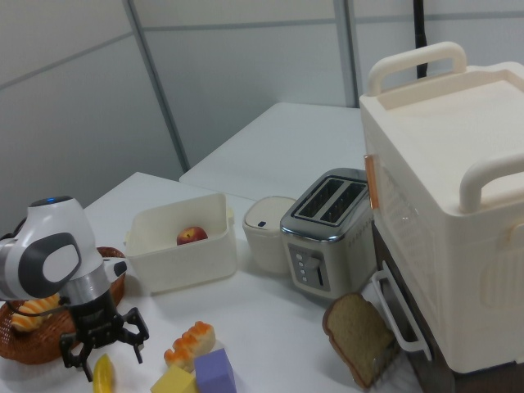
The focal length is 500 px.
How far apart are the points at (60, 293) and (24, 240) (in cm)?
13.7
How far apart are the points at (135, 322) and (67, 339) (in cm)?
11.8
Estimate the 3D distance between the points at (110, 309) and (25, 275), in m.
0.19
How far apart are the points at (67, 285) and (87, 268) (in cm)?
4.0
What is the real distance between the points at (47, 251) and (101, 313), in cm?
17.8
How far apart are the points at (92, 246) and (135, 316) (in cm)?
15.7
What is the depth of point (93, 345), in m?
0.89
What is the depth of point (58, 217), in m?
0.78
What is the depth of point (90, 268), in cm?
82.9
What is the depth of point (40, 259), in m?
0.72
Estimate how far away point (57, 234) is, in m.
0.77
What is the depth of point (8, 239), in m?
0.76
